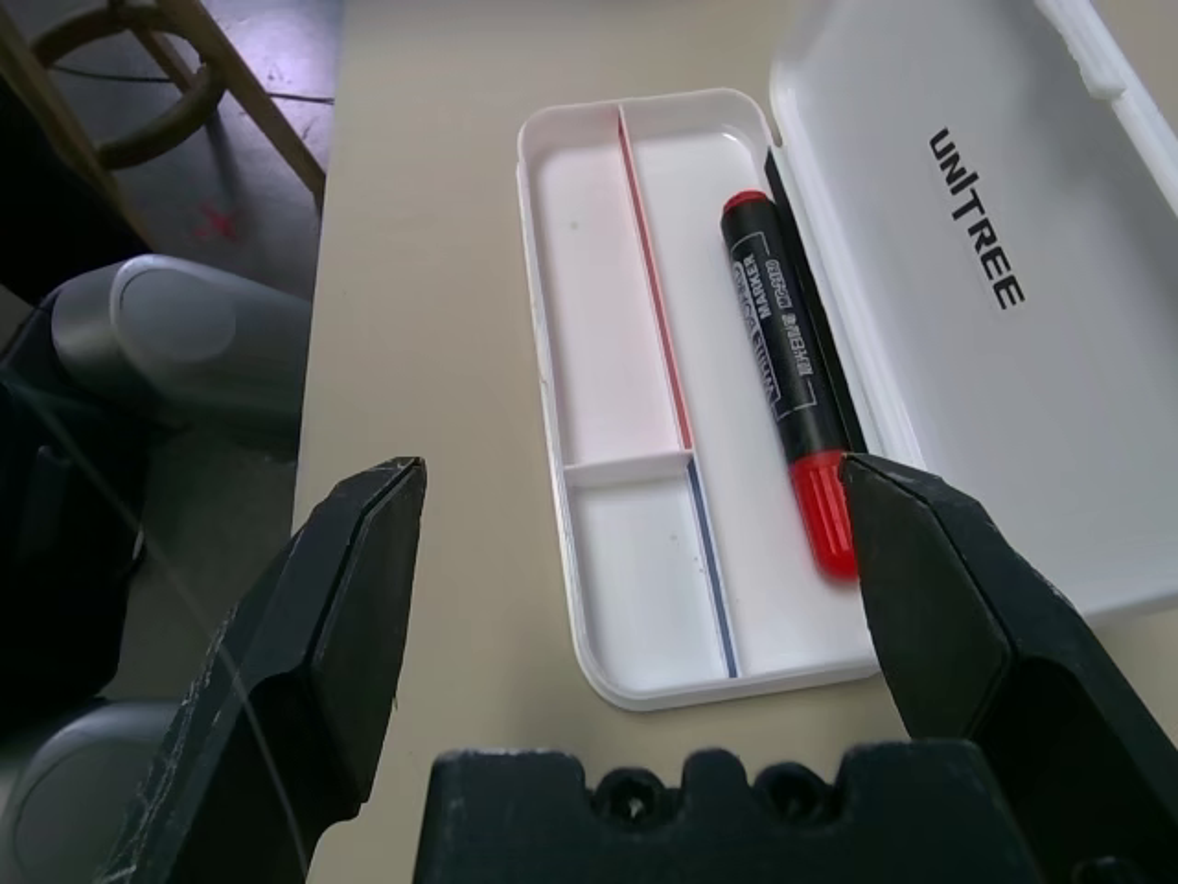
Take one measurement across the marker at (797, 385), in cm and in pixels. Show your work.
Real size ≈ 1.7 cm
Edges: (767, 395), (827, 377)
Size in the image = √((827 − 767)² + (395 − 377)²) = 63 px
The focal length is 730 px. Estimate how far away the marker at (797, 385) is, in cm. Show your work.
Distance from the camera = focal length × real size ÷ size in the image = 730 × 1.7 ÷ 63 = 19.7 cm
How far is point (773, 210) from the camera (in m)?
0.231
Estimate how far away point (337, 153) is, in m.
0.265
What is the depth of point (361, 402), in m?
0.224
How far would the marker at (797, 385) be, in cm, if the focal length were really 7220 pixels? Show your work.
Distance from the camera = focal length × real size ÷ size in the image = 7220 × 1.7 ÷ 63 = 194.8 cm
